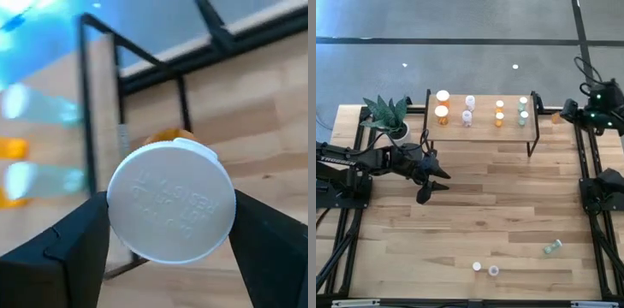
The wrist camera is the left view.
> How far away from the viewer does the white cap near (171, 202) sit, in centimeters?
9.7 centimeters
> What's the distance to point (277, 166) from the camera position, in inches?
11.8 inches
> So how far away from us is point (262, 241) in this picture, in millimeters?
78 millimeters
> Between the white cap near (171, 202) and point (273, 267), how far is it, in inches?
1.5 inches
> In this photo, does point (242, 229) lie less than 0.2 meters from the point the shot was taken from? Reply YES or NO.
YES
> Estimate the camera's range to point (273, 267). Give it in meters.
0.073 meters
